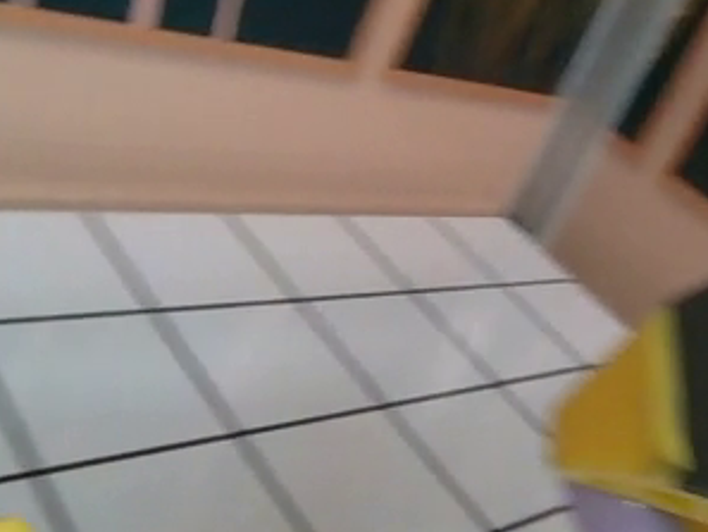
In this picture, how far from the camera is the point at x=494, y=215? [inches]
35.9 inches.
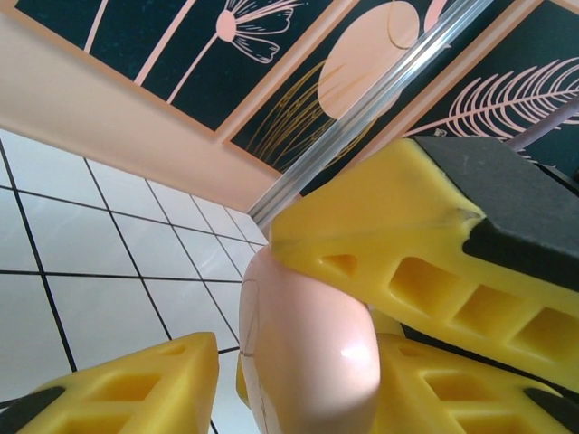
In this picture, how far from the camera is the point at x=225, y=267? [inches]
21.2 inches.
